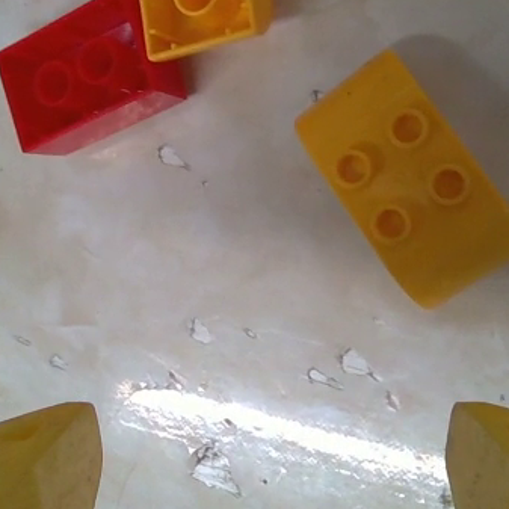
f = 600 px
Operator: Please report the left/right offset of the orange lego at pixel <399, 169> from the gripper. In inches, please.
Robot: Estimate: 1.2 inches to the right.
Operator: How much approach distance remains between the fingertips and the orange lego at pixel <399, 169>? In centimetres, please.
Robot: Roughly 6.2 centimetres ahead of the tips.
